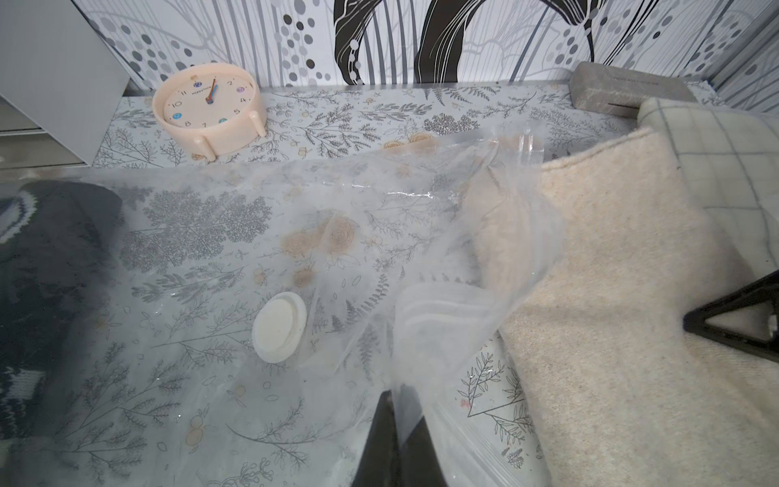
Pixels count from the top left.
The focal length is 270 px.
The breadth of the round white valve disc seen at [279, 328] is about 5.0 cm.
Of the round white valve disc seen at [279, 328] and the checked cloth seen at [716, 160], the shallower in depth is the round white valve disc.
The round white valve disc seen at [279, 328] lies at a distance from the vacuum bag seen at [422, 202] of about 20.3 cm.
